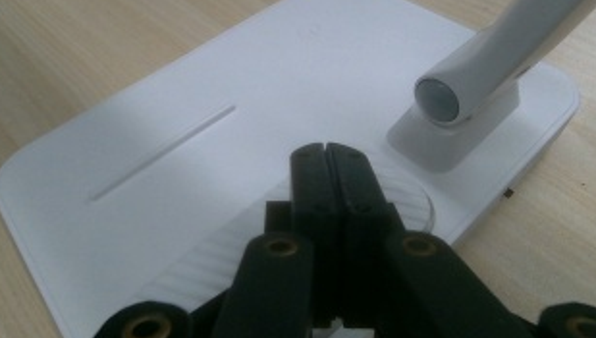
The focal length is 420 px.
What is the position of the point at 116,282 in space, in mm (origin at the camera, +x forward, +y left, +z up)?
(112, 49, -31)

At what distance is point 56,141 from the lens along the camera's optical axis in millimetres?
146

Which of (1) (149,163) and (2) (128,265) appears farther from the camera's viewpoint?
(1) (149,163)

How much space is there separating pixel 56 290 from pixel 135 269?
0.022 metres

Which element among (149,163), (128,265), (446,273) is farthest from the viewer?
(149,163)

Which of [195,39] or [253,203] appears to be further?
[195,39]

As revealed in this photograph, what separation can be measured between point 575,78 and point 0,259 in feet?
0.729

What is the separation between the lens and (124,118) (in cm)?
15.0

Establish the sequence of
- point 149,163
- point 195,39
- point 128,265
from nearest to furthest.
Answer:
point 128,265 → point 149,163 → point 195,39

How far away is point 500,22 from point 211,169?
0.089 meters

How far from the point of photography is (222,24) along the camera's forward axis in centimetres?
20.0

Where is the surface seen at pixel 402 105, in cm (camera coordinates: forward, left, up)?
(14.3, -3.5, 2.2)

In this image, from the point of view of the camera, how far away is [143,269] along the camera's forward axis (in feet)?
0.373

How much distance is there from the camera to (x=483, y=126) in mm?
127

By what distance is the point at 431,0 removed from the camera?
205 mm

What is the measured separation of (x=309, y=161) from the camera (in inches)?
3.88

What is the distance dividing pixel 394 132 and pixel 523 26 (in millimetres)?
55

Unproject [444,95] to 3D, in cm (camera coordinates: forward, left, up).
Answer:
(11.0, -3.8, 1.9)

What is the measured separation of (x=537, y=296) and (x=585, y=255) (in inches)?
0.86

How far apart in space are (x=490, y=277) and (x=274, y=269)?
87 mm

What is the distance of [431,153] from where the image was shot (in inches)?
4.88

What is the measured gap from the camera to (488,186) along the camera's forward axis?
0.122 metres
